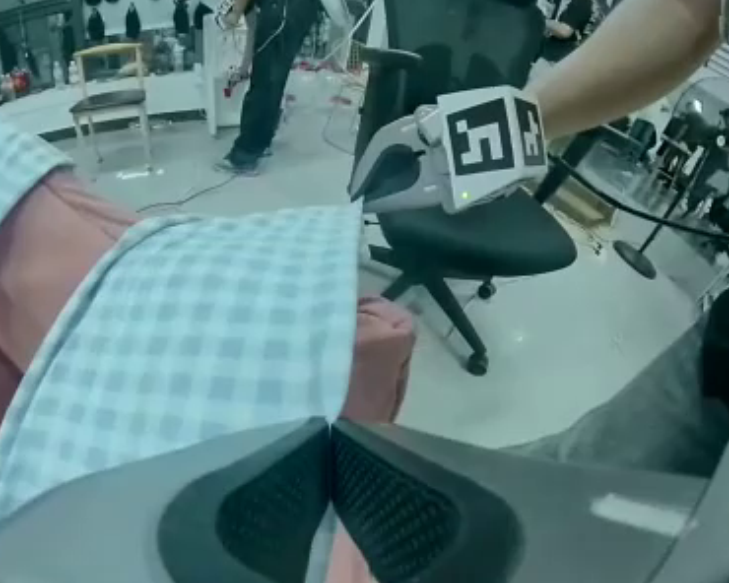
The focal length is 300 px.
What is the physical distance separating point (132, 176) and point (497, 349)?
77.45 inches

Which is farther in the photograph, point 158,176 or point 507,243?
point 158,176

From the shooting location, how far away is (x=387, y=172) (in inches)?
12.26

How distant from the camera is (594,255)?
1.691 m

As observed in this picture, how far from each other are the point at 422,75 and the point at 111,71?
244.8 centimetres

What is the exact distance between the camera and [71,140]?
140.6cm

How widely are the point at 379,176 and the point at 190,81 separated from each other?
242.0cm

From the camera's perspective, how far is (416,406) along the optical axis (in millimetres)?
805

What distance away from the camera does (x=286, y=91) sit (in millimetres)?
1989

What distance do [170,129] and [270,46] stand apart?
1.193 metres

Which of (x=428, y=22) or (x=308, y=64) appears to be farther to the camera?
(x=308, y=64)

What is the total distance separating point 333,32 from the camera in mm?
2157

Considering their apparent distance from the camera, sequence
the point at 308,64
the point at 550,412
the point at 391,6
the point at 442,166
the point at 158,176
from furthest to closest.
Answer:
the point at 308,64, the point at 158,176, the point at 550,412, the point at 391,6, the point at 442,166

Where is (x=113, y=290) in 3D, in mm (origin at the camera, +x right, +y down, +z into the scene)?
(-172, 2, 161)

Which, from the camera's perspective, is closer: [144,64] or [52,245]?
[52,245]

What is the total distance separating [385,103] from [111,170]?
5.680ft

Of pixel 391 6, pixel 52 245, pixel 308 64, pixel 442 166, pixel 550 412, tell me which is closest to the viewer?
pixel 52 245

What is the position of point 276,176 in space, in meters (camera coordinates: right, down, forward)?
(-0.489, -0.656, 1.547)

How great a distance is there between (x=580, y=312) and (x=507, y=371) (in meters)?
0.643

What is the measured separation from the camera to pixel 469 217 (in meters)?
0.638

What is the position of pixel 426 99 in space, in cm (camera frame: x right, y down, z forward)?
(18.9, -53.7, 74.0)

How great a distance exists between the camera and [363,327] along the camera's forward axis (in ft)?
0.602

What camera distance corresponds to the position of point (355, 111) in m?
2.173
